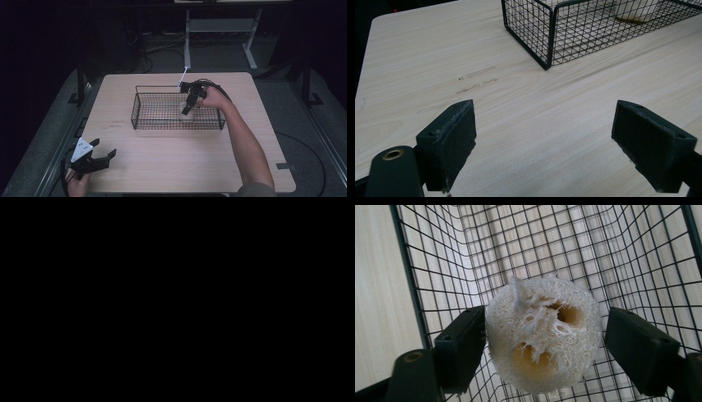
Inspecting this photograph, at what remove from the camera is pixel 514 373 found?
0.255ft

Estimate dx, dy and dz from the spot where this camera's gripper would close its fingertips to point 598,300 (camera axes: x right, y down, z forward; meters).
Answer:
(0.055, -0.011, 0.048)

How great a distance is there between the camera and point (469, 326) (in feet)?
0.25

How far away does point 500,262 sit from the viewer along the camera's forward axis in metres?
0.17

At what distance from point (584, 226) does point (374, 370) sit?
26.3cm

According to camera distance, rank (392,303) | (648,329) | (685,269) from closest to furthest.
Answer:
(648,329), (685,269), (392,303)

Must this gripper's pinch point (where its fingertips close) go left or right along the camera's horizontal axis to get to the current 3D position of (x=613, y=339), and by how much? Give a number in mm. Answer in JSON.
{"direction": "right", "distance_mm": 32}

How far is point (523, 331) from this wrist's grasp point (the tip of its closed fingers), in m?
0.04

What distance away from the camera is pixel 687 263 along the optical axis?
150 millimetres

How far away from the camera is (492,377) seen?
0.17m

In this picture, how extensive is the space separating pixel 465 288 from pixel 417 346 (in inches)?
3.21

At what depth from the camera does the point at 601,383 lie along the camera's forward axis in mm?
160

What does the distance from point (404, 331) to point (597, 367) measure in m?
0.20

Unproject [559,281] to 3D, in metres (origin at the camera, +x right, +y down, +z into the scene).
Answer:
(0.013, -0.009, 0.074)

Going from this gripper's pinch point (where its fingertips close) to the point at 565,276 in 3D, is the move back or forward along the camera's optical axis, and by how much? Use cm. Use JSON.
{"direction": "forward", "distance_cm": 5.2}

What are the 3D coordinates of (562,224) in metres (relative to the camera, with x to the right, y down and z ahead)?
(0.032, -0.074, 0.164)

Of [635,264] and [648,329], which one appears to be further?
[635,264]

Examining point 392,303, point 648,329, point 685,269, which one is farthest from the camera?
point 392,303

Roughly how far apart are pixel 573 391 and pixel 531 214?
0.17 m

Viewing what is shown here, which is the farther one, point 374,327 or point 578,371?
point 374,327

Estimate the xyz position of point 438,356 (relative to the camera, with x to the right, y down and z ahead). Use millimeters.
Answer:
(-33, 19, 66)

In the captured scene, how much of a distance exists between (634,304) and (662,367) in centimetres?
10.7

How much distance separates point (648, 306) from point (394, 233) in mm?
264

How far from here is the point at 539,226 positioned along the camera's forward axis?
0.17m

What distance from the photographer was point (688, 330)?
0.491 feet

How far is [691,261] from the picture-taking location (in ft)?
0.49
